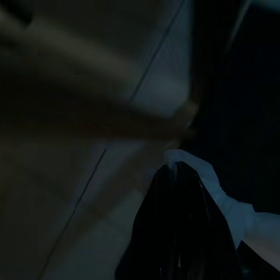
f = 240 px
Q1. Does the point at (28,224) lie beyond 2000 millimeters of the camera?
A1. nope

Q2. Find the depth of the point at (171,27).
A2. 724 millimeters

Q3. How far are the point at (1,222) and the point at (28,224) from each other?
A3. 99 millimeters

